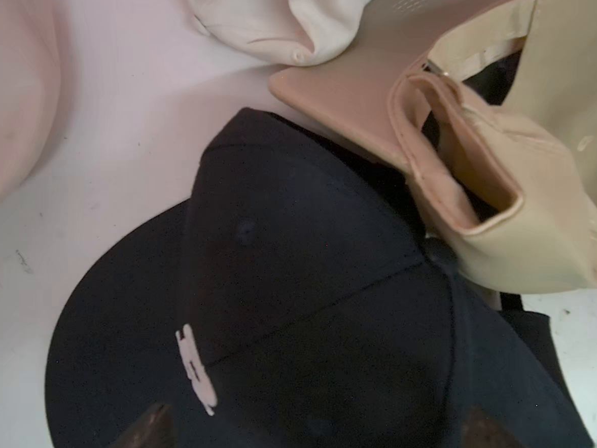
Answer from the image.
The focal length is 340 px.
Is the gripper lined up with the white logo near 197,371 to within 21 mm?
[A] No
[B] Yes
A
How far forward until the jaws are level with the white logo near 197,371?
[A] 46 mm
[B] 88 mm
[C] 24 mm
C
